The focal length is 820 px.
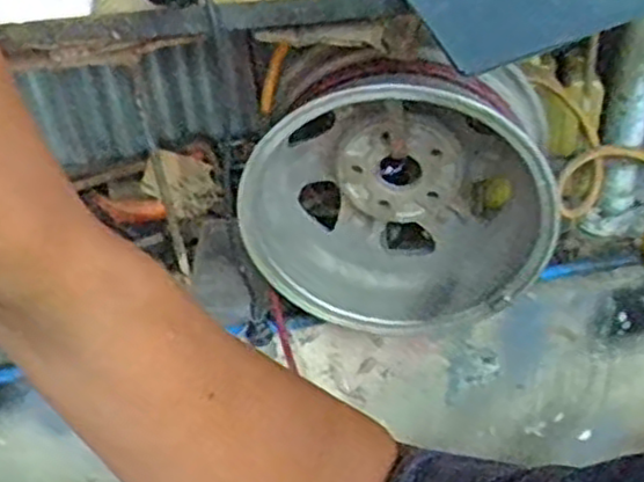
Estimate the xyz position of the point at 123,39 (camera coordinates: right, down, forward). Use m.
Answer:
(-0.182, -0.184, 0.750)

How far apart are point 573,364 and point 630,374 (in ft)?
0.39

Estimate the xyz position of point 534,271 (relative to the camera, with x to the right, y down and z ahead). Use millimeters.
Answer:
(268, 39, 1036)

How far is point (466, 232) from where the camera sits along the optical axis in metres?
1.17

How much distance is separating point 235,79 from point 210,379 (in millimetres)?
982

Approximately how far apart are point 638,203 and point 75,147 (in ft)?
3.01

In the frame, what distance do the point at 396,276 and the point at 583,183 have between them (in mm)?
330

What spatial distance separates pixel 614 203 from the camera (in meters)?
1.32

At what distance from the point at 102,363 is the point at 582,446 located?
1.43m

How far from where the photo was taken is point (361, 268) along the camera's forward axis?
1.17 metres

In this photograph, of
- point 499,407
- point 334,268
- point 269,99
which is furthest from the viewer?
point 499,407

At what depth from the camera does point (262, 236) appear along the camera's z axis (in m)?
1.05

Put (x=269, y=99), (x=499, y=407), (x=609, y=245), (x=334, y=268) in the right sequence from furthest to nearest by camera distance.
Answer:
1. (x=499, y=407)
2. (x=609, y=245)
3. (x=334, y=268)
4. (x=269, y=99)

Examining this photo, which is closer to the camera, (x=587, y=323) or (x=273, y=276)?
(x=273, y=276)

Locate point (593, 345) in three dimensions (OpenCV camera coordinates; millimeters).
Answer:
(451, 174, 1367)

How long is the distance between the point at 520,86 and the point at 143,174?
23.22 inches

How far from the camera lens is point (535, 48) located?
808 millimetres

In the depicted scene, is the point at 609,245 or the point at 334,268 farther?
the point at 609,245

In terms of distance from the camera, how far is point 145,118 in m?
1.31

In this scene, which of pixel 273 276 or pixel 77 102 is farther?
pixel 77 102

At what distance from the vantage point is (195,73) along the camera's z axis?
124.5cm

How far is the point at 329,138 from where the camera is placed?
1.08 metres

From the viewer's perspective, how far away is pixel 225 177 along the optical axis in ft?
4.36
